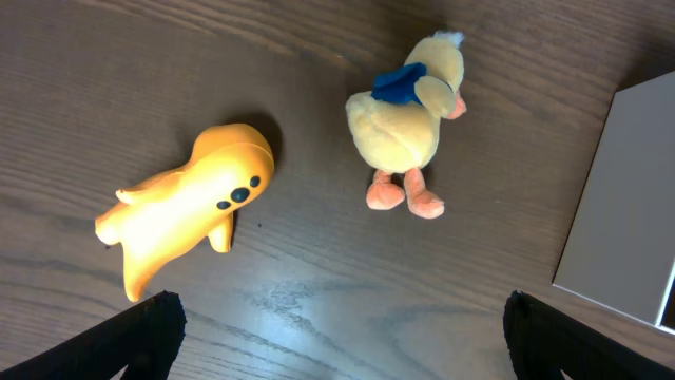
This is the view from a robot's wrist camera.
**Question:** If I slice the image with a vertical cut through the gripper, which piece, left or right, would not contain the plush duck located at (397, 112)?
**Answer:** left

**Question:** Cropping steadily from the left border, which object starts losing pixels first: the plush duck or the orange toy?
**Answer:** the orange toy

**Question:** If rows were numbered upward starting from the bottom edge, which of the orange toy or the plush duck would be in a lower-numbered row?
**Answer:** the orange toy

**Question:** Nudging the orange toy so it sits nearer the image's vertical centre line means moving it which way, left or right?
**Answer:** right

